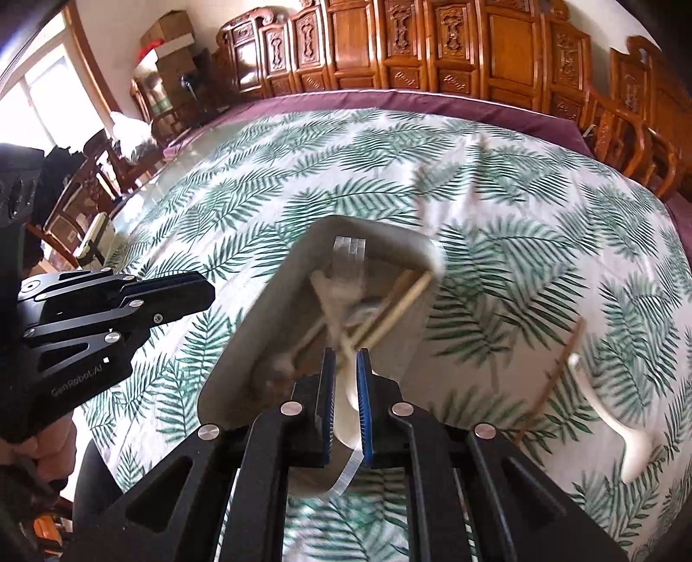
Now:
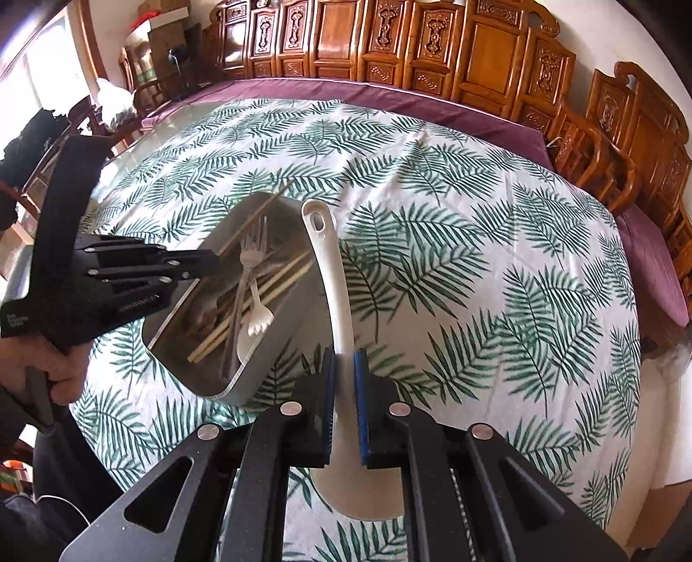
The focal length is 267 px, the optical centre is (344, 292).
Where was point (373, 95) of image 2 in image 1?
[405, 101]
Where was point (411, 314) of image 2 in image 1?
[528, 351]
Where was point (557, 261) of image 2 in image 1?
[636, 266]
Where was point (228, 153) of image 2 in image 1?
[268, 173]
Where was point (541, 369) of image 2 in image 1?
[639, 387]
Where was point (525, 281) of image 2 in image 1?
[618, 294]
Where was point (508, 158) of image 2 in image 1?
[565, 155]
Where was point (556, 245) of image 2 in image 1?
[632, 247]
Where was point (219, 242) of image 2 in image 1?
[291, 281]
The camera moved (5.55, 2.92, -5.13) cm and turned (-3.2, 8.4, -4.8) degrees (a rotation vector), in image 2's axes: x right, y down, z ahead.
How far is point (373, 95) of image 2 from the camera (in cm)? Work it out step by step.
Same point in image 1: (405, 101)
Lens distortion: too large to triangulate
Depth ≈ 81.3 cm
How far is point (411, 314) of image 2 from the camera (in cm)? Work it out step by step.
Same point in image 1: (528, 351)
Lens distortion: too large to triangulate
Depth ≈ 25.8 cm
